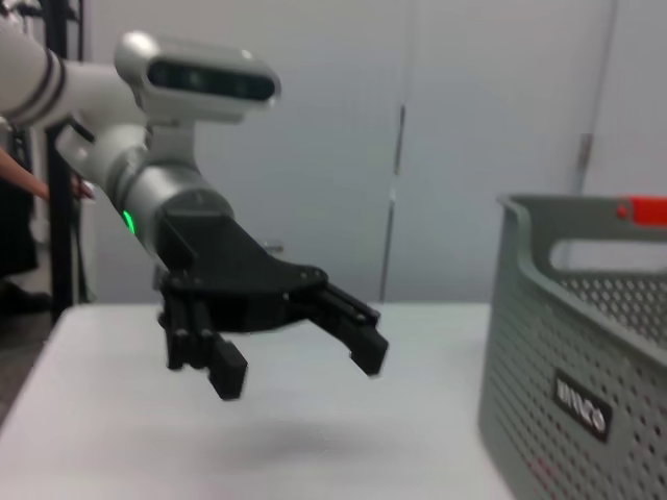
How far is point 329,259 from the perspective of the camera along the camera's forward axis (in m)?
0.891

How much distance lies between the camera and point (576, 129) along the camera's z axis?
0.833 metres

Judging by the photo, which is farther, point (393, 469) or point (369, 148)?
point (369, 148)

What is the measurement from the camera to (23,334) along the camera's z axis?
88.59 inches

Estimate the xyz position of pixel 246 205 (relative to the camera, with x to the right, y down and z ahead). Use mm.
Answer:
(-128, -65, 864)

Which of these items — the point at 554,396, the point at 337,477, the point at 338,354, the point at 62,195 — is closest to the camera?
the point at 554,396

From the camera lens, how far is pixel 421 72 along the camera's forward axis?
0.818 meters

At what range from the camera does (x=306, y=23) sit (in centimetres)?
79.5

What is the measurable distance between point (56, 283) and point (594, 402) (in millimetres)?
962

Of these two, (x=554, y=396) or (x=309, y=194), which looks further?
(x=309, y=194)

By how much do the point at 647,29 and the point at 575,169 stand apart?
0.615 ft

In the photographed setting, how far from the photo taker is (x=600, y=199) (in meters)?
0.514

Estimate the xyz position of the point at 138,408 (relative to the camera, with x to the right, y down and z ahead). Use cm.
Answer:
(-16.2, 12.5, 50.9)

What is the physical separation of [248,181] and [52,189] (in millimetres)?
385

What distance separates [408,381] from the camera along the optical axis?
1.932 feet

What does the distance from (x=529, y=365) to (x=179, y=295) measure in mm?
224

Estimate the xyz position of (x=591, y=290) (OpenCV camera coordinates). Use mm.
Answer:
(210, 31, 532)

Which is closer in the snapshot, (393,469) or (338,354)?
(393,469)

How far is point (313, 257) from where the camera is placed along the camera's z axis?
889 millimetres

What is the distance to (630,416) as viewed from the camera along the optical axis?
1.017ft

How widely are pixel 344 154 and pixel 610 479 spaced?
596 mm

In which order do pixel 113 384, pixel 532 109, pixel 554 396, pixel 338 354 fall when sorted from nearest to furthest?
pixel 554 396 < pixel 113 384 < pixel 338 354 < pixel 532 109

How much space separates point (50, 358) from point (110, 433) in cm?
15.1
